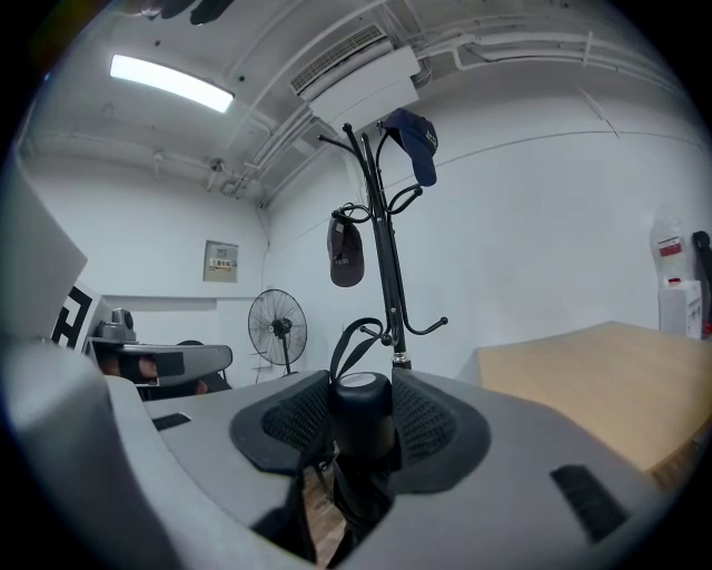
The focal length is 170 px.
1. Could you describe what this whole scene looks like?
This is a wide, fisheye view of a white-walled room with pipes and a lit lamp on the ceiling. A black coat stand with headwear on it rises in the middle, with a fan to its left and a table to its right. In the foreground, grey gripper parts with black pads surround a dark cylindrical object with a strap.
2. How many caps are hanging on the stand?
There are two caps hanging on the stand.
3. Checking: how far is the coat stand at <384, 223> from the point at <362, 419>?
0.451 m.
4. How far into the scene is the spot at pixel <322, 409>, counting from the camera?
0.094 m.
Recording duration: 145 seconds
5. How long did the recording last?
The recording lasted 145 seconds.
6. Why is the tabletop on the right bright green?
It's light tan, not green.
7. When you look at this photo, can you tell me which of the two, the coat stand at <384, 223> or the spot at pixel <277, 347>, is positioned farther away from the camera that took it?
The spot at pixel <277, 347>.
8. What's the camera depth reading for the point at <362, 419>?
0.095 m.
